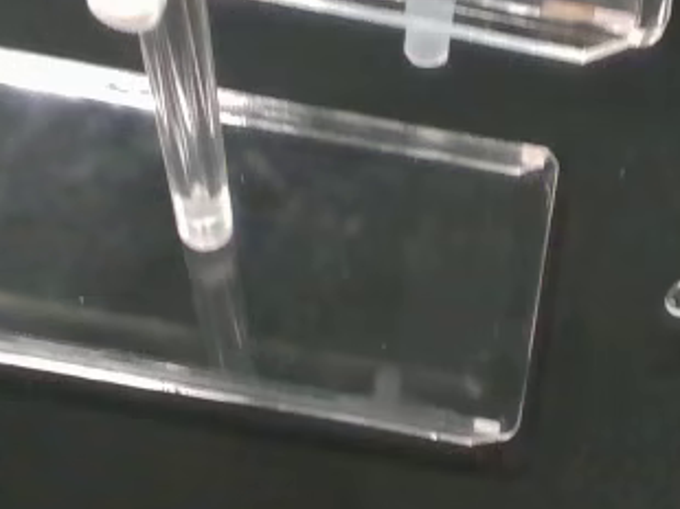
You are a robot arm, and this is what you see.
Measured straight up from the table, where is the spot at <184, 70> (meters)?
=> 0.092
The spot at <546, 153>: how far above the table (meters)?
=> 0.000
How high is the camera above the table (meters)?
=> 0.351
